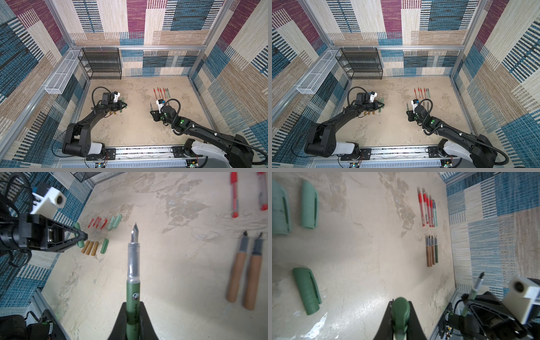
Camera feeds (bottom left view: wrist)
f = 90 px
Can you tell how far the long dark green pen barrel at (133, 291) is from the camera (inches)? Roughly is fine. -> 3 inches
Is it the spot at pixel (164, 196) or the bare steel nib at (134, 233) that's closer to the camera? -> The bare steel nib at (134, 233)
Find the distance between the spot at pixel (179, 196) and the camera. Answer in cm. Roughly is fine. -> 28 centimeters
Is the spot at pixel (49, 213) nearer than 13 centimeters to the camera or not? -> Nope
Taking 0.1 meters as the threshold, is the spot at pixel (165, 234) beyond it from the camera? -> Yep
